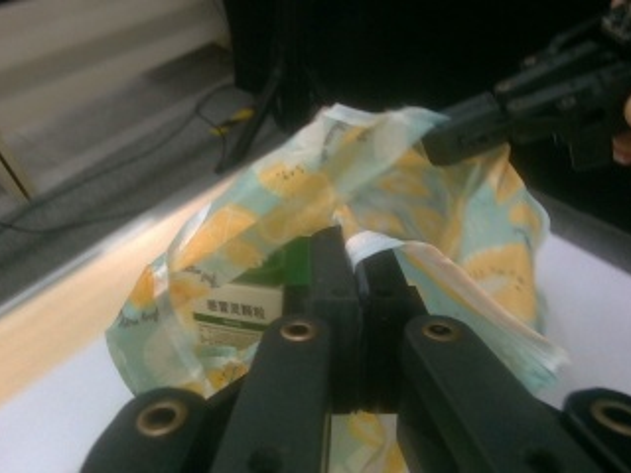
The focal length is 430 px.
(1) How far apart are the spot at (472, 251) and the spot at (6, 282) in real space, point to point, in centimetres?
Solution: 140.0
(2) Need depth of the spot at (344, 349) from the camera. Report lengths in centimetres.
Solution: 7.9
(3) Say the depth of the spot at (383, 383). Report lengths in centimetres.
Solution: 8.1
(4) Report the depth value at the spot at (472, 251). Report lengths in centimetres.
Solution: 20.5
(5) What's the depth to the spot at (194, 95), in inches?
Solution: 71.7
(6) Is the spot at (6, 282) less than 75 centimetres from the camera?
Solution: No.
